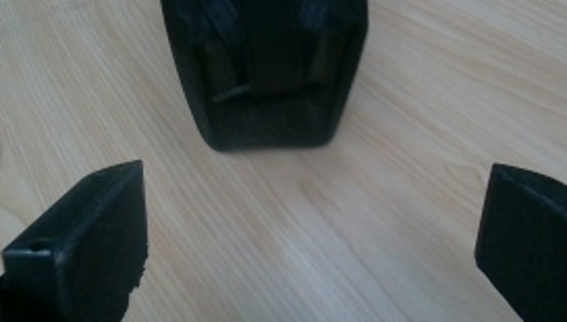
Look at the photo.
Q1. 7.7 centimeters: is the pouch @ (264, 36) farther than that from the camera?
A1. yes

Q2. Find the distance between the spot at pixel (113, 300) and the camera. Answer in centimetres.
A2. roughly 7.9 centimeters

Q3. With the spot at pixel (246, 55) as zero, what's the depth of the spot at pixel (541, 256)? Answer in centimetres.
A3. roughly -7.3 centimeters

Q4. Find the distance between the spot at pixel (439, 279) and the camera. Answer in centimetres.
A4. roughly 16.2 centimeters

